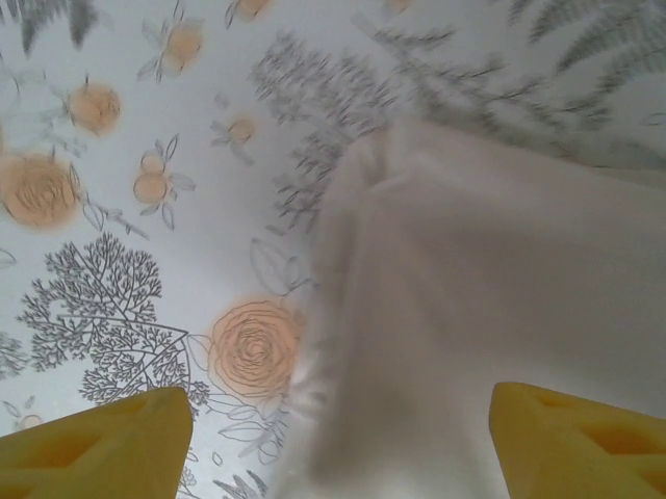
**Question:** So how far away from us is the white t-shirt at [490, 290] in this picture? (Unit: centimetres)
**Answer:** 16.1

**Question:** Estimate depth: the spot at [236, 331]. (Unit: centimetres)
**Answer:** 16.3

**Question:** Estimate the camera's range to the spot at [273, 260]. (Unit: centimetres)
**Answer:** 16.5

**Question:** If you measured straight from the spot at [433, 93] to the white t-shirt at [490, 290] with a ruler, what would you get? (Unit: centimetres)
**Answer:** 8.6

**Question:** So how far is the spot at [457, 78] from the spot at [29, 332]? (Unit: centimetres)
**Answer:** 20.2

